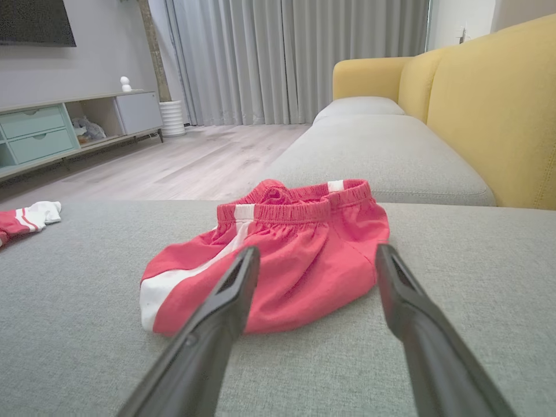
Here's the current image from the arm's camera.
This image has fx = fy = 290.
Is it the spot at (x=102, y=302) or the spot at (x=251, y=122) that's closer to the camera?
The spot at (x=102, y=302)
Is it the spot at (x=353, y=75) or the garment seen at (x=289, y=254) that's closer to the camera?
The garment seen at (x=289, y=254)
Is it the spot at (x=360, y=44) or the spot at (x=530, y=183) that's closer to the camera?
The spot at (x=530, y=183)
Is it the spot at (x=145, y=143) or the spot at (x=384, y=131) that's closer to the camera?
The spot at (x=384, y=131)
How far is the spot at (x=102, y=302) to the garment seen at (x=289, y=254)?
19 cm
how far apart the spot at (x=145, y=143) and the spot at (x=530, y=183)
325 cm
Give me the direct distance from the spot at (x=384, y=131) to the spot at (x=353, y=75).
188 cm
